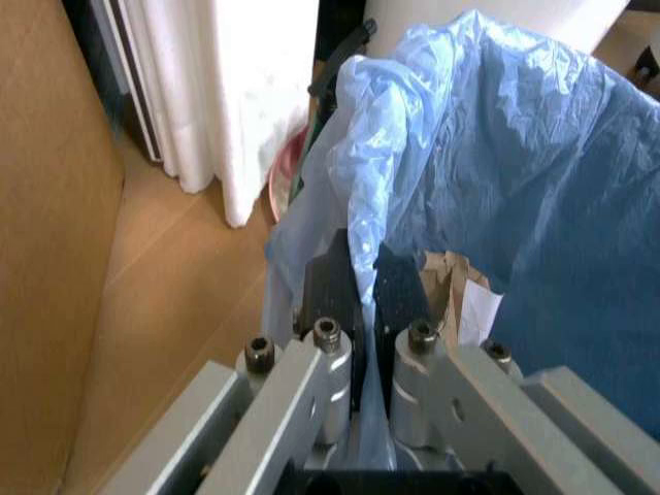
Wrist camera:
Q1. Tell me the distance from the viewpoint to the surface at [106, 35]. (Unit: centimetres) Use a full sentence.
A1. From where the picture was taken, the surface at [106, 35] is about 47.5 centimetres away.

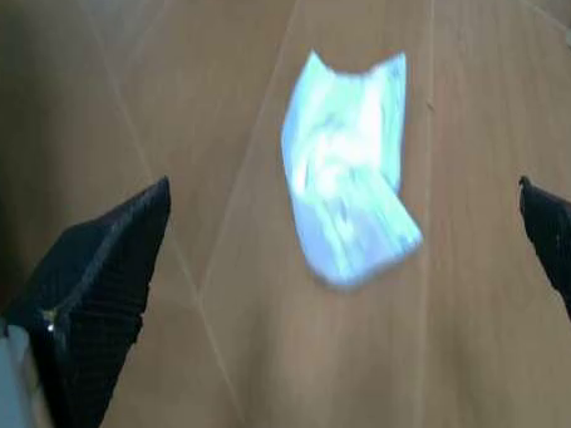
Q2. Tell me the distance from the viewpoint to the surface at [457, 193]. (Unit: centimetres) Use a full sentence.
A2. From where the picture was taken, the surface at [457, 193] is about 29.7 centimetres away.

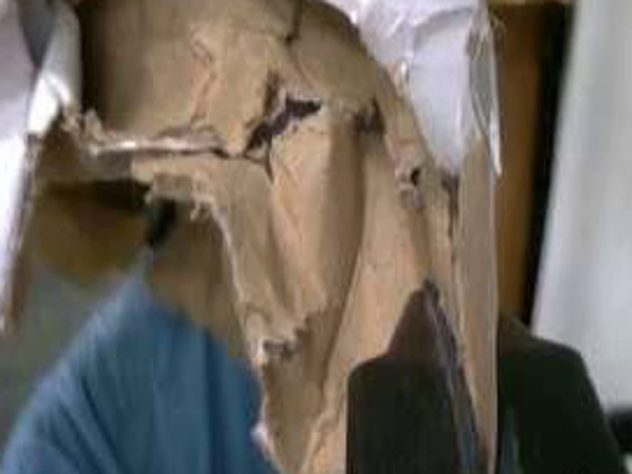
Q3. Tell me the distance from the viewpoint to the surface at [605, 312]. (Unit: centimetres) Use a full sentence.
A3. From where the picture was taken, the surface at [605, 312] is about 59.6 centimetres away.

